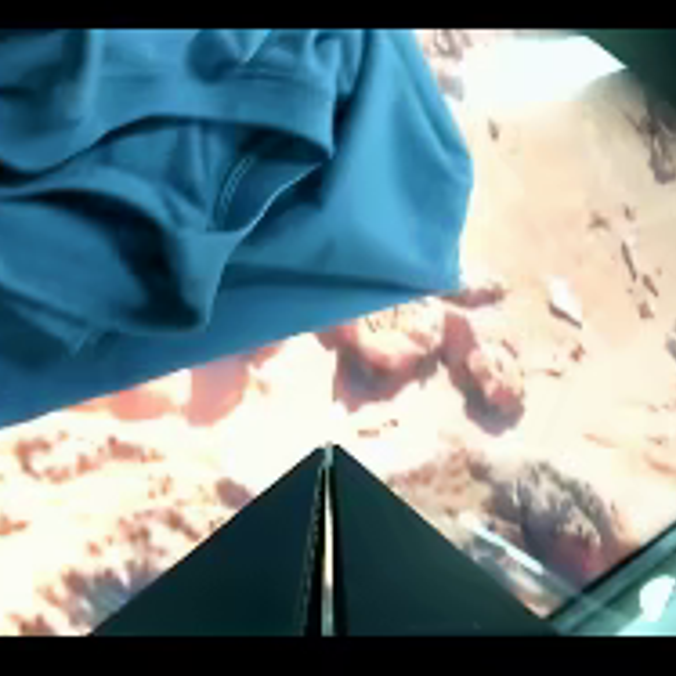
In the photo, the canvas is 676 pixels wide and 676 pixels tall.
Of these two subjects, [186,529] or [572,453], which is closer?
[186,529]

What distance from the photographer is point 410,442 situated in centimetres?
49.3

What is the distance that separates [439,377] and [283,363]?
0.344 feet

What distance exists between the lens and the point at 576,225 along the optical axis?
1.905 feet

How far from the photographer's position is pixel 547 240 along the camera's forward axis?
22.22 inches

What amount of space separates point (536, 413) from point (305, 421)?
0.566 ft

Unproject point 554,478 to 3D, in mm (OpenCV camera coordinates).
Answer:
(140, 91, 561)

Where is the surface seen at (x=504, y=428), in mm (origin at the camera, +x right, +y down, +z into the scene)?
(102, 56, 535)

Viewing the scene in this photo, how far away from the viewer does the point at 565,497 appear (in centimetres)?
56.7

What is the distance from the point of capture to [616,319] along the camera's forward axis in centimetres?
59.8

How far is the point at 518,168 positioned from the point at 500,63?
68mm

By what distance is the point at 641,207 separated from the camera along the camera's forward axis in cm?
62.0

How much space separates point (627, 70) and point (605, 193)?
0.096 meters

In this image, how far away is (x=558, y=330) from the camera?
565 mm

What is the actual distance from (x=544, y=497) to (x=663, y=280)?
0.191 metres

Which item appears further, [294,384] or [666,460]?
[666,460]

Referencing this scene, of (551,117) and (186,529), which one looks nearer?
(186,529)

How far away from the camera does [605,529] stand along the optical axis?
1.949ft

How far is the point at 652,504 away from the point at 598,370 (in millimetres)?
121

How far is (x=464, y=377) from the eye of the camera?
51.8 centimetres

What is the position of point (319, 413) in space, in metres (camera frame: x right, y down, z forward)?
(-0.010, 0.040, 0.459)
